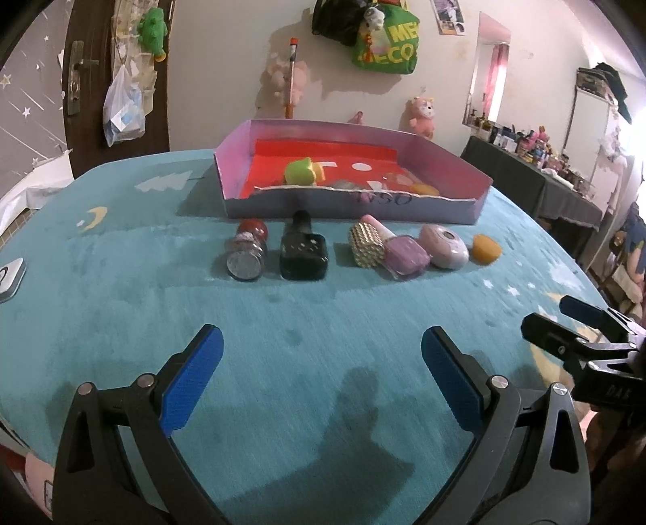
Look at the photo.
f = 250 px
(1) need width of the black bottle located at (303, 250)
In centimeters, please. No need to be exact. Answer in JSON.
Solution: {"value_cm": 3}
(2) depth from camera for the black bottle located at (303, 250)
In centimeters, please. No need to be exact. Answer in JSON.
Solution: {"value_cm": 18}
